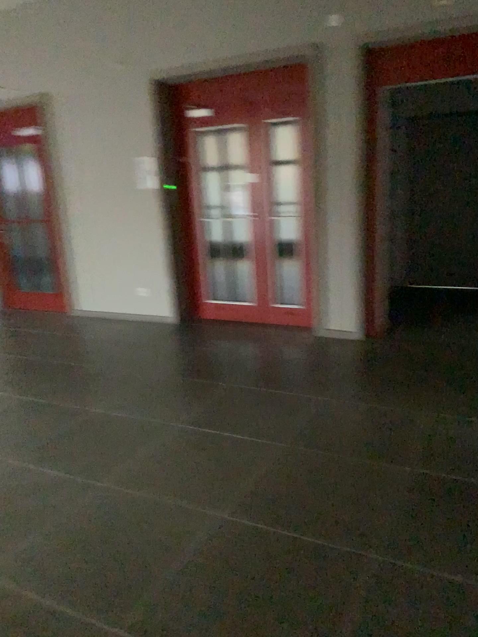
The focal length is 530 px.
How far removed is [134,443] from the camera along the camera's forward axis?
3039 millimetres

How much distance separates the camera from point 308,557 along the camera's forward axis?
2.04 meters

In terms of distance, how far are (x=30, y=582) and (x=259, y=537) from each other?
891 mm

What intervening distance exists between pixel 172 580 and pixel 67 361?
113 inches

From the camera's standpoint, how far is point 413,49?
412 cm

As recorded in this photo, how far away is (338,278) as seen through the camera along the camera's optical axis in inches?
186

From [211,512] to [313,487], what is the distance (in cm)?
50

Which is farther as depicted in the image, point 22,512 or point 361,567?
point 22,512

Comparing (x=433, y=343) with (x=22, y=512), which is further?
(x=433, y=343)

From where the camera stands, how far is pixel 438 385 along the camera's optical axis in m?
3.60

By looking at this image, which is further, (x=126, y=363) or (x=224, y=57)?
(x=224, y=57)

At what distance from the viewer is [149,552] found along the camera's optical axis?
6.96ft

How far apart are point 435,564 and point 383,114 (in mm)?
3578

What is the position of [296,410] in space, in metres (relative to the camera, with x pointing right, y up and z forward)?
(0.37, -0.63, 3.34)

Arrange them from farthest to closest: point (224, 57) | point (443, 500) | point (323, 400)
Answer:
point (224, 57) > point (323, 400) > point (443, 500)

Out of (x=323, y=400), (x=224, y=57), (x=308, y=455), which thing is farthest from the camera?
(x=224, y=57)

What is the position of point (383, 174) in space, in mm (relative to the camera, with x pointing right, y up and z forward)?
(1242, 1173, 4520)

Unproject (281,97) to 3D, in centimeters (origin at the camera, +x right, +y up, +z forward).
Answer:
(39, 193, 477)

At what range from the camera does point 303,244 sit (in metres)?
4.85

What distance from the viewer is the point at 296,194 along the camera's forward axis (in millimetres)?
4871

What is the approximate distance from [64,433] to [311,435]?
1.48m

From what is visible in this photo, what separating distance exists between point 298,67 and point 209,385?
286 centimetres

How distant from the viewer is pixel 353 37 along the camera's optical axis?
163 inches
